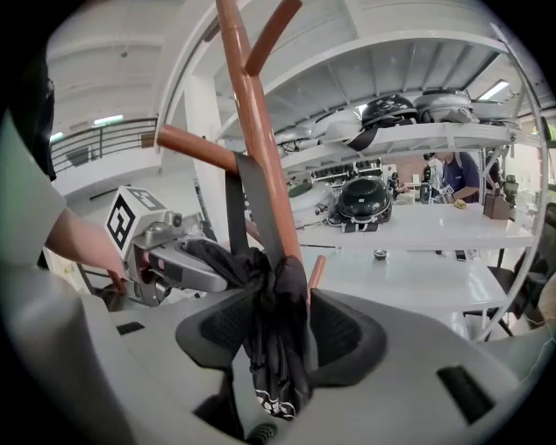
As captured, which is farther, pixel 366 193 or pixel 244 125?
pixel 366 193

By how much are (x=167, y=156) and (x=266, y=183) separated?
12.874 ft

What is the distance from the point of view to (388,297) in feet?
2.038

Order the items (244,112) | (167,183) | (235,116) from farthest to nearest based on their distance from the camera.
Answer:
(167,183)
(235,116)
(244,112)

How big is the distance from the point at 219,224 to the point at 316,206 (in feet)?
3.036

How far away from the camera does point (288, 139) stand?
75.8 cm

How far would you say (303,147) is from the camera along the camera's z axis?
0.584 metres

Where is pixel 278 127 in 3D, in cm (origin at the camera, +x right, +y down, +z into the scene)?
(0.6, -99.1, 122.2)

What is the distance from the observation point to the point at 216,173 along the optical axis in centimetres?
114.8

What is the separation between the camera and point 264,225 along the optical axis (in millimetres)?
117

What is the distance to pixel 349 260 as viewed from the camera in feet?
3.602

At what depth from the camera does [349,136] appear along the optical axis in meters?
0.404

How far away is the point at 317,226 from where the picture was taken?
2.805ft

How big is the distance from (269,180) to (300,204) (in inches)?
28.84

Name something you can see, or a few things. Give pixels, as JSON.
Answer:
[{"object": "backpack", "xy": [279, 367]}]

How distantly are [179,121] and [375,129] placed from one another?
2525 millimetres

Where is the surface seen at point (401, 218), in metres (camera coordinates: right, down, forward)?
(0.739, -0.024, 0.630)

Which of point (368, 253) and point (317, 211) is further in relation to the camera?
point (368, 253)
